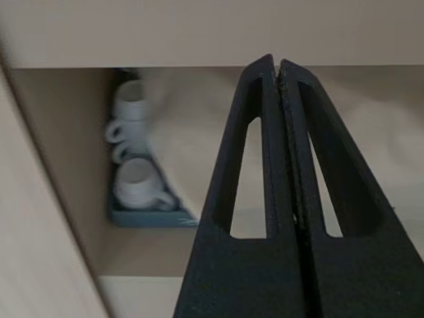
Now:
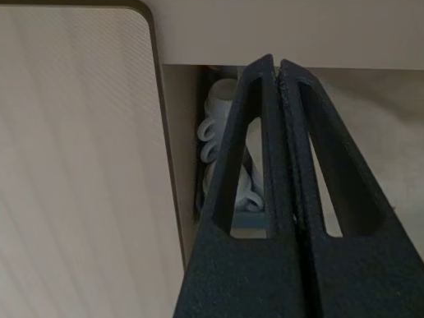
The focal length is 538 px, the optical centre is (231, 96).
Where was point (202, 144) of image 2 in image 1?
[113, 145]
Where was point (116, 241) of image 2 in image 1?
[13, 243]
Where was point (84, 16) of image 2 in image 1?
out of view
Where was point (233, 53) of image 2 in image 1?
[76, 56]
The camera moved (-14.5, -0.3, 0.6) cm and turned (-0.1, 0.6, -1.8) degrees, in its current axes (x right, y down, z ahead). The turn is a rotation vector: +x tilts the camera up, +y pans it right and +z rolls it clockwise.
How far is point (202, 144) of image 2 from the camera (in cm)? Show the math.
In image 1: (113, 145)
Lens distortion: small
With the camera's turn undone = (113, 145) rotated by (0.1, -0.6, 1.8) degrees = (106, 140)
Parallax in x = 106 - 202 = -96 px
Pixels from centre = 106 - 231 = -125 px
Depth = (focal length · move right - pixels from centre · move ahead) / parallax = (538 · (-14.5) - (-125) · 0.6) / (-96) = (-7801 - (-75)) / (-96) = -7726 / (-96) = 80.5 cm
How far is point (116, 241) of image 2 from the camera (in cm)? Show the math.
In image 1: (13, 243)
Lens distortion: small
With the camera's turn undone = (13, 243) rotated by (0.1, -0.6, 1.8) degrees = (2, 236)
Parallax in x = 2 - 116 = -114 px
Pixels from centre = 2 - 231 = -229 px
Depth = (focal length · move right - pixels from centre · move ahead) / parallax = (538 · (-14.5) - (-229) · 0.6) / (-114) = (-7801 - (-137.4)) / (-114) = -7663.6 / (-114) = 67.2 cm
